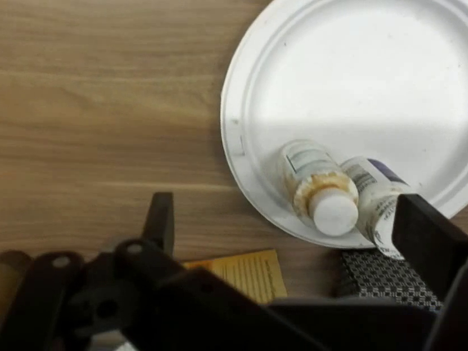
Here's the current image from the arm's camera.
The distance from the plate at x=379, y=67 to the white cap at x=331, y=206 is 127 mm.
The white cap at x=331, y=206 measures 27 mm across.
When the white cap at x=331, y=206 and the plate at x=379, y=67 are compared by distance to the camera, the closer is the white cap.
